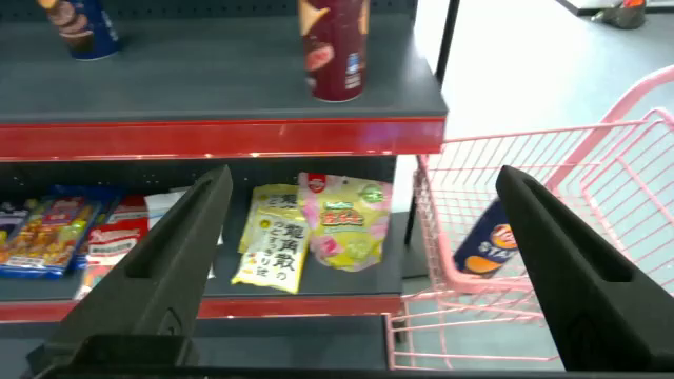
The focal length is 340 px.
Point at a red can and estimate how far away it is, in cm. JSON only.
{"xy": [333, 19], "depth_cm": 31.3}
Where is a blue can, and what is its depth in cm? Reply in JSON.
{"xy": [488, 247], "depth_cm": 47.5}
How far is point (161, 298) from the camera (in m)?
0.074
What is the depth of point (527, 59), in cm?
259.5
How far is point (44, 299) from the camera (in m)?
0.677
